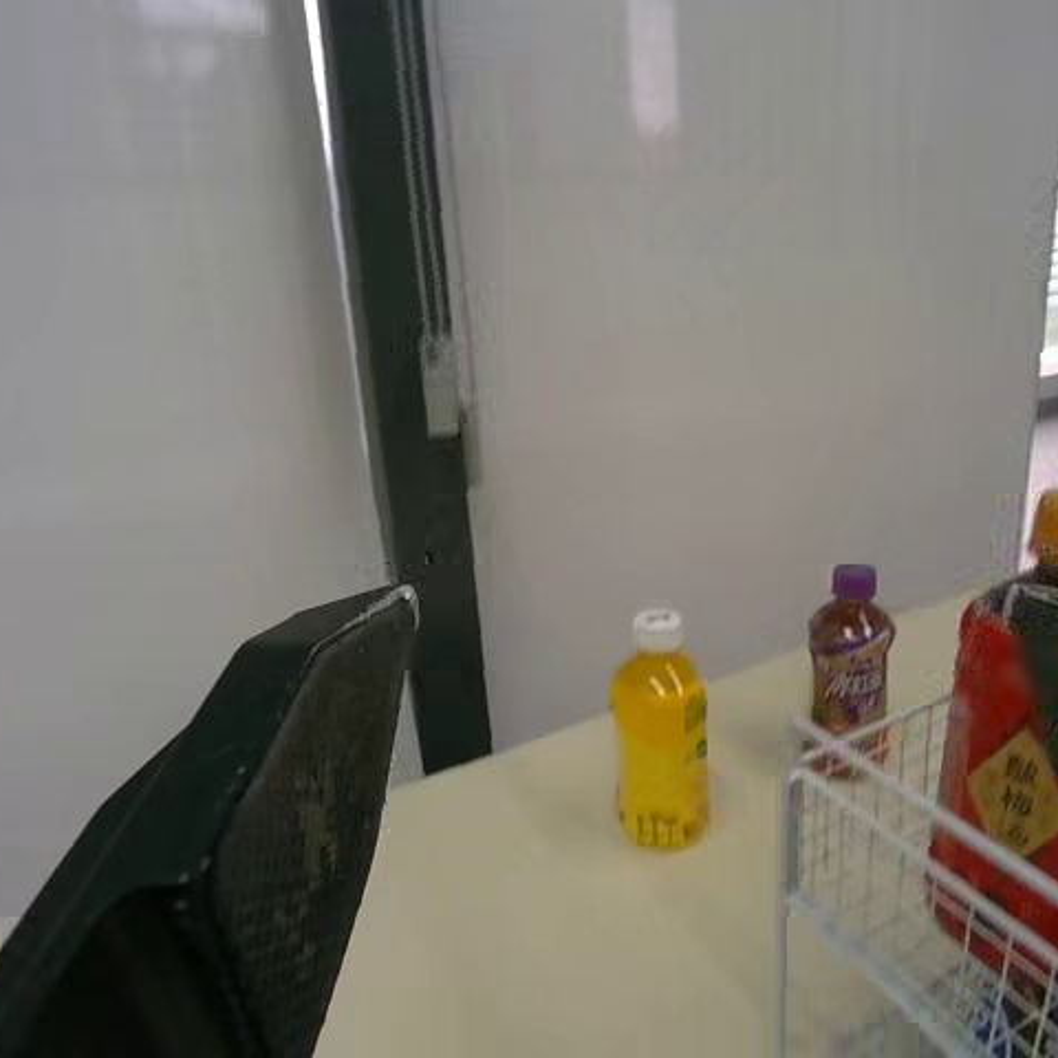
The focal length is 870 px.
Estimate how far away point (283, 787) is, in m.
0.066
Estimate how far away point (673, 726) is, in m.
0.516
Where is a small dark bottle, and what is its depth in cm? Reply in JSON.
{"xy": [851, 668], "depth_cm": 58.0}
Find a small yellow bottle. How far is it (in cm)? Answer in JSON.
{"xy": [660, 761], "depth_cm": 52.3}
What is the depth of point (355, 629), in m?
0.083
